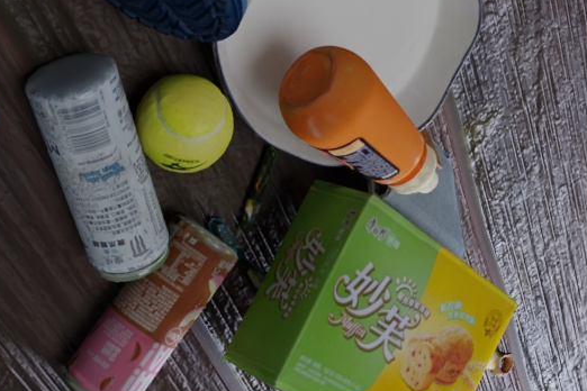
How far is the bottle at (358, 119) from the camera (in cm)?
71.2
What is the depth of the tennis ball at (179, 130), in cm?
69.0
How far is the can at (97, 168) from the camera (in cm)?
67.3
